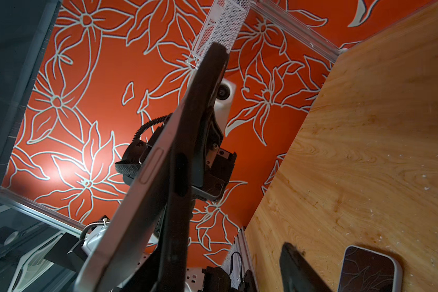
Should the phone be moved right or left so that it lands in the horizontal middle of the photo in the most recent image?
Left
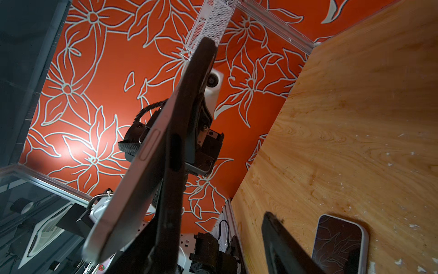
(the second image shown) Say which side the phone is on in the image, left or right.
Right
